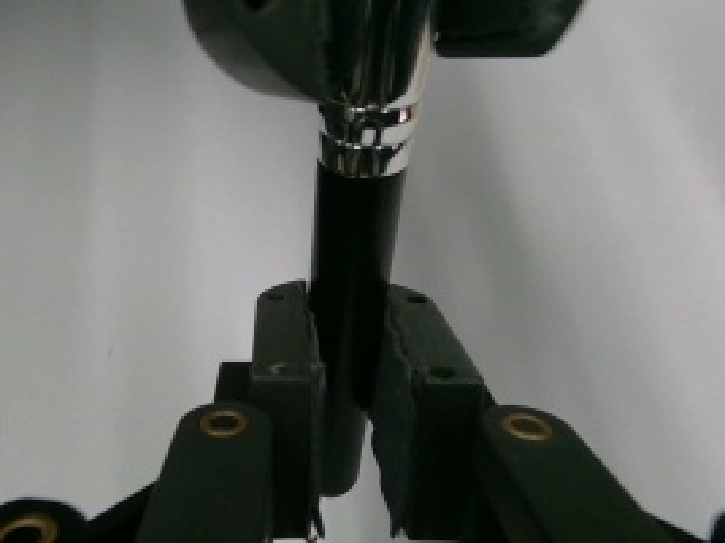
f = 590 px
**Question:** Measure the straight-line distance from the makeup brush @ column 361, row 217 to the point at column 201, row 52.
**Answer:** around 17.1 centimeters

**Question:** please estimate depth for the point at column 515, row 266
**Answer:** around 19.9 centimeters

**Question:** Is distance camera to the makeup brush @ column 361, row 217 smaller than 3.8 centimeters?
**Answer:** no

